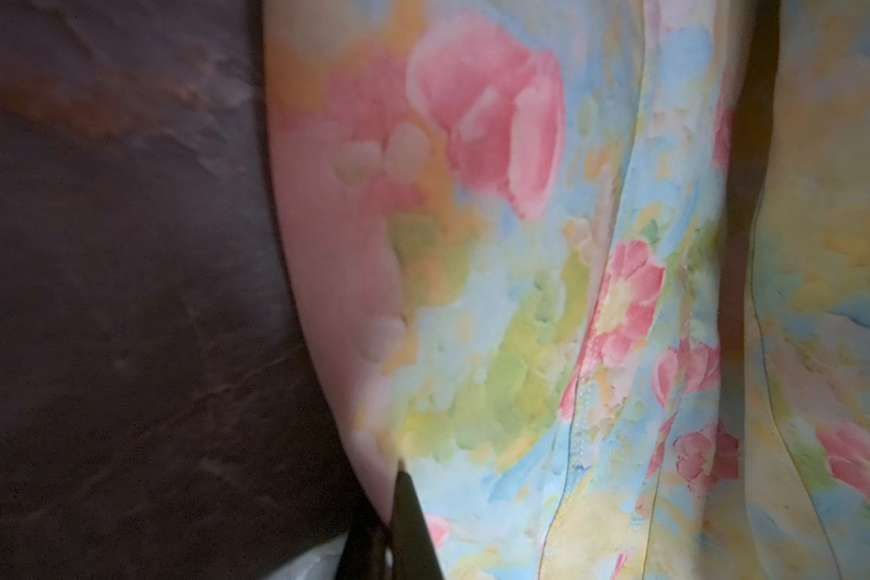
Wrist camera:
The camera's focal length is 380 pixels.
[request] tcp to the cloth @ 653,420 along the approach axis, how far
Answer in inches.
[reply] ~2.7 in
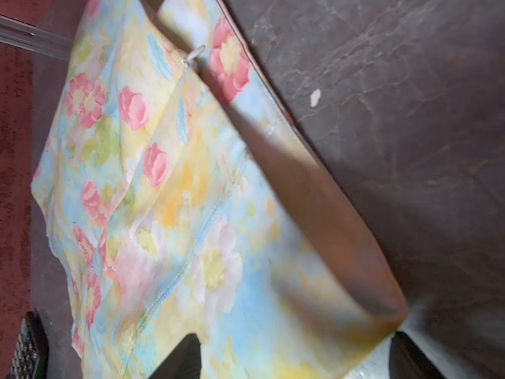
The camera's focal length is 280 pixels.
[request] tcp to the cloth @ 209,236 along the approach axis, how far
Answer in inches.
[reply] ~2.5 in
